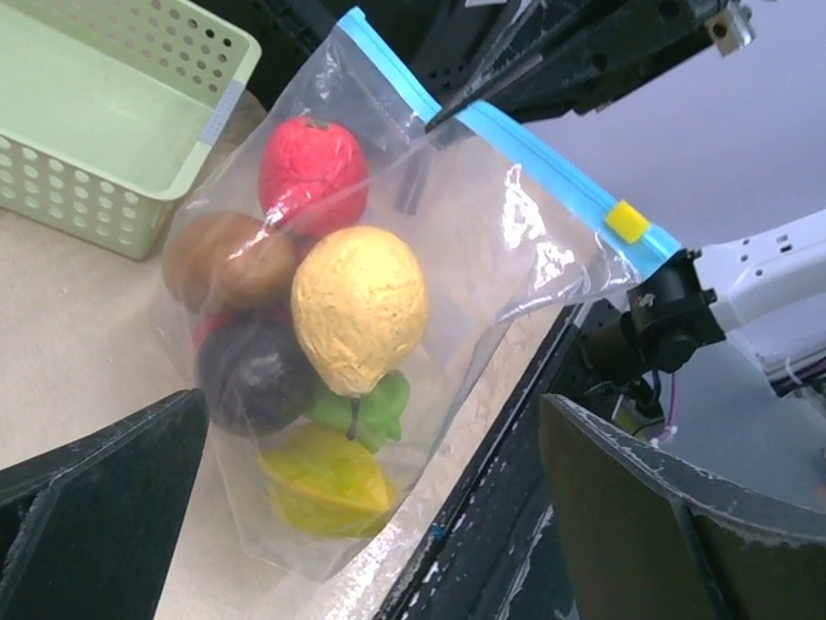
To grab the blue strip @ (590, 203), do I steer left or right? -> right
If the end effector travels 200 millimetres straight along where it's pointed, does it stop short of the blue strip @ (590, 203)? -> Nope
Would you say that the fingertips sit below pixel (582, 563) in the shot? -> Nope
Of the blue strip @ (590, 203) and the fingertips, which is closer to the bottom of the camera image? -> The fingertips
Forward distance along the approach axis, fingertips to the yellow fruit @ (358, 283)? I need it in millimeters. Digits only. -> 105
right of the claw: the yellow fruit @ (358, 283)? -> Nope
